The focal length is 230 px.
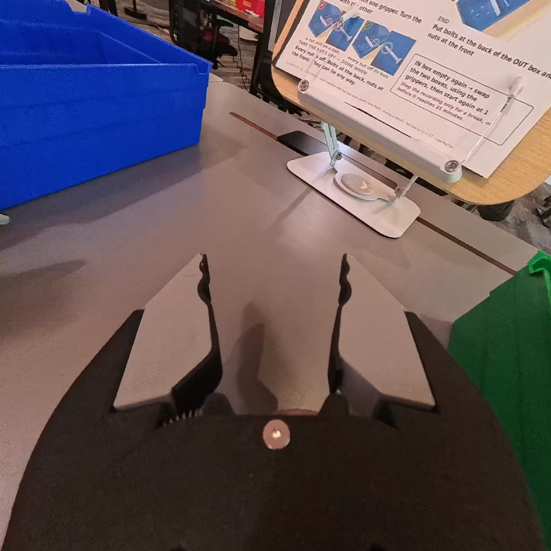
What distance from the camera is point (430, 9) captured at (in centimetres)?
23.5

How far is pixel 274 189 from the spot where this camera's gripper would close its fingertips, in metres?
0.225

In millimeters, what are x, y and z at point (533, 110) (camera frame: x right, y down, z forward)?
(244, -156, 219)

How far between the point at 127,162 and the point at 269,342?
27.3 centimetres

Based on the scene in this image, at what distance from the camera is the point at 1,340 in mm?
145

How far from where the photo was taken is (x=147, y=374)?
65 millimetres

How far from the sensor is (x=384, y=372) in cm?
6.7

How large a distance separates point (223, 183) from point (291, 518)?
1.102 ft

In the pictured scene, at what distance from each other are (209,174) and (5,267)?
0.231 m

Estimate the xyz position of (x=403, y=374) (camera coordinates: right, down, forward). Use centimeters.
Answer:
(3.7, 2.8, 6.6)

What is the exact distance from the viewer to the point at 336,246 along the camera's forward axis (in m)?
0.298

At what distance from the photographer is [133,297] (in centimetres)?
18.5

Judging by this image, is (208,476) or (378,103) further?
(378,103)

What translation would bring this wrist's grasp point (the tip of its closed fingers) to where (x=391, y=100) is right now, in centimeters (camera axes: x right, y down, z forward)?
(12.9, -17.9, 10.3)

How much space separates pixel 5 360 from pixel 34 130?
177 millimetres

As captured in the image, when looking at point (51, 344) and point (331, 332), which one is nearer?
point (51, 344)

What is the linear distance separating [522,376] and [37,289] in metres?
0.324

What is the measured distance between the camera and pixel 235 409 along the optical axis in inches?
6.12

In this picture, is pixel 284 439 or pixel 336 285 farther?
pixel 336 285

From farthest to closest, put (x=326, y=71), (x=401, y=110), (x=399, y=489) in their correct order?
(x=326, y=71) → (x=401, y=110) → (x=399, y=489)

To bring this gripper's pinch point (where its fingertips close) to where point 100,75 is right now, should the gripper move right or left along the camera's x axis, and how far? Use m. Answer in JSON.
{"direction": "left", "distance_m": 0.152}

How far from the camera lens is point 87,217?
0.732 feet

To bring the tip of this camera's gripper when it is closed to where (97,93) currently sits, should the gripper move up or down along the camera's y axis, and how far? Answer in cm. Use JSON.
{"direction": "up", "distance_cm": 14.9}

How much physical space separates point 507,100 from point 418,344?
0.285m

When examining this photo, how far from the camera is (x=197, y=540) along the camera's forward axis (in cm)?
3.7

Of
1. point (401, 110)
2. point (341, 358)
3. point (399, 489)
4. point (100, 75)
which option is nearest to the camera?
point (399, 489)

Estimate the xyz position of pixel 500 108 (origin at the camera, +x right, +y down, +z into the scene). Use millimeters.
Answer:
(220, -164, 226)
